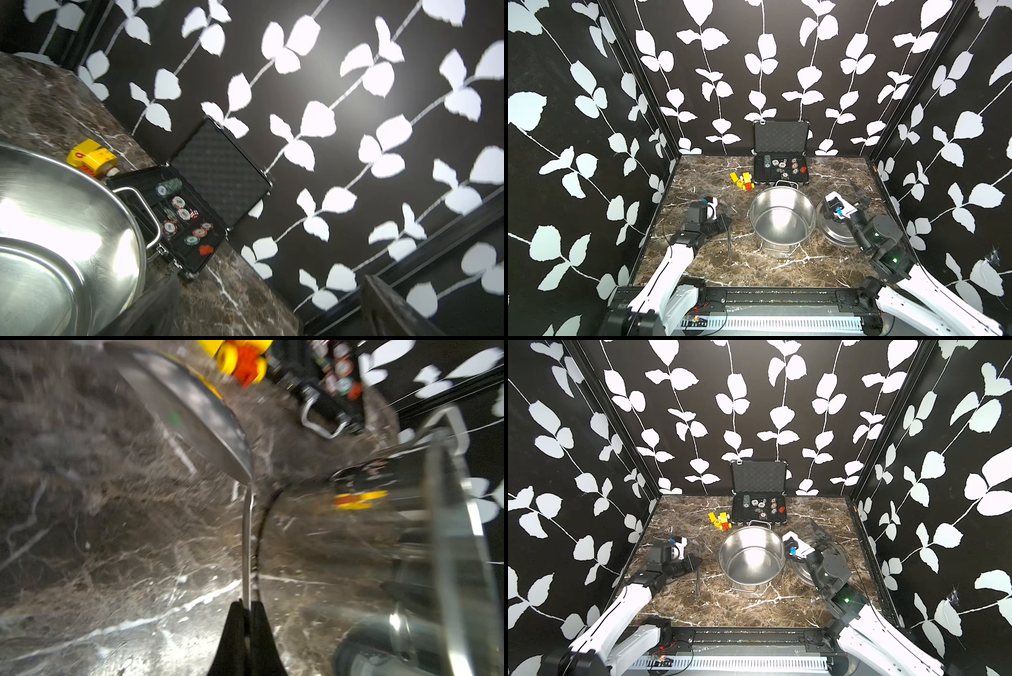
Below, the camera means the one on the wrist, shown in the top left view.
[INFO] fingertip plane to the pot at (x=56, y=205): 0.15 m
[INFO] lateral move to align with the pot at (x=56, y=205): left by 0.29 m
